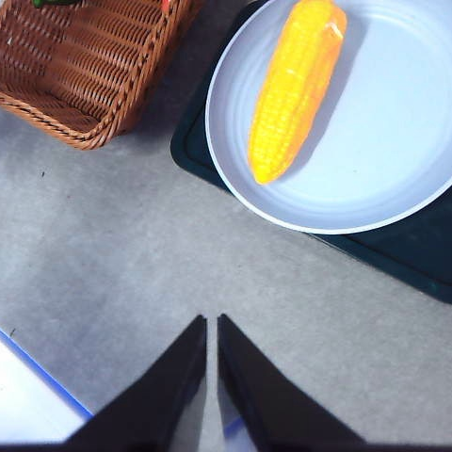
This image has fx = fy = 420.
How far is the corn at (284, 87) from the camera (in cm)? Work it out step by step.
True span ≈ 4.4 cm
Edge pixels: (264, 81), (321, 100)
Apparent span = √((321 - 264)² + (100 - 81)²) = 60 px
Depth = focal length × true span / apparent span = 420 × 4.4 / 60 = 30.8 cm
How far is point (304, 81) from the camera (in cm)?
29.8
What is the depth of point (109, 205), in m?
0.395
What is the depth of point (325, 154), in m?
0.327
